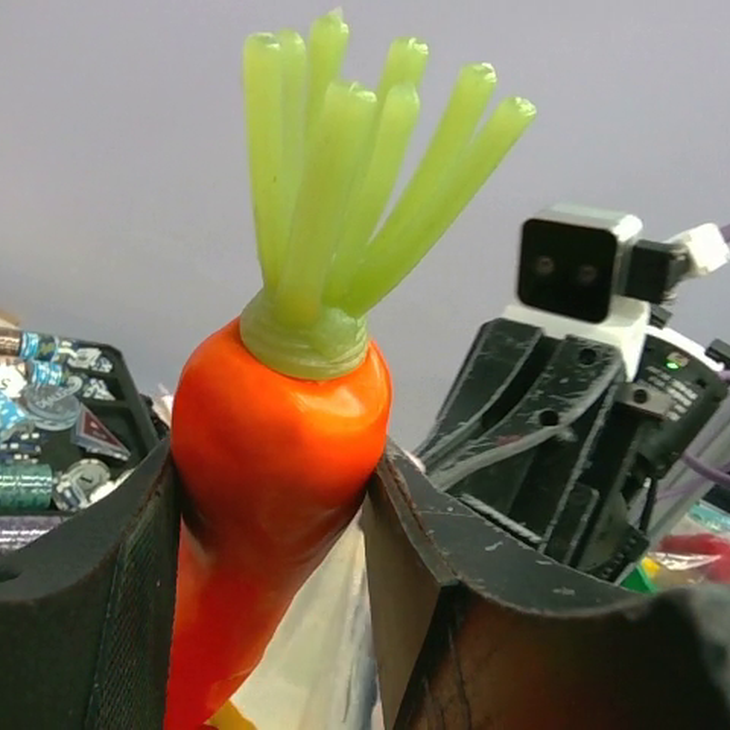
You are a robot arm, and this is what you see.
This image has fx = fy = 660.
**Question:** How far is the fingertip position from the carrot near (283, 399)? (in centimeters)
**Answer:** 4.1 cm.

